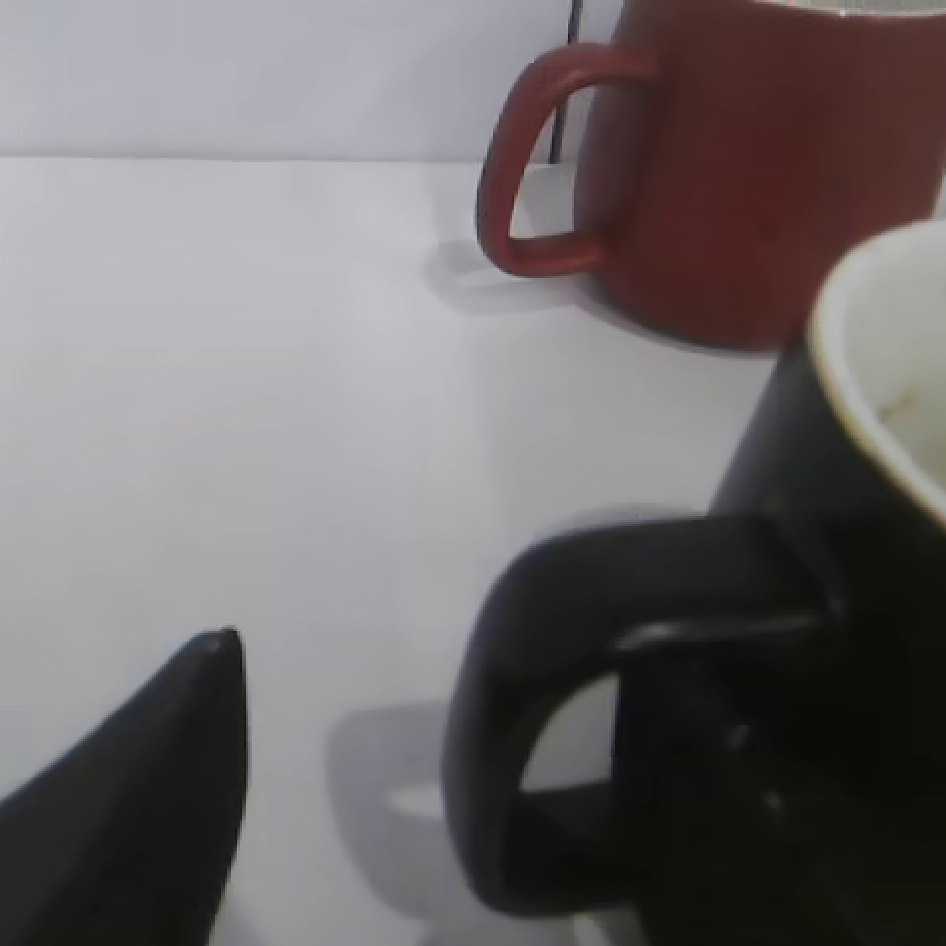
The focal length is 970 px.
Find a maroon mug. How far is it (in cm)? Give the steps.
Location: (769, 133)
Opposite edges: (483, 174), (943, 174)
Size in pixels = 943 - 483 = 460 px
True size ≈ 11.0 cm
Distance = focal length * true size / size in pixels = 970 * 11.0 / 460 = 23.2 cm
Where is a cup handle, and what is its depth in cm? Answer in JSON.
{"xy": [568, 69], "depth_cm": 22.0}
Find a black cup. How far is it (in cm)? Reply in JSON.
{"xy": [822, 645], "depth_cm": 9.1}
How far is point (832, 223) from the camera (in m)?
0.225
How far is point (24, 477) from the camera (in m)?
0.200
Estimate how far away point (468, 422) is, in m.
0.222
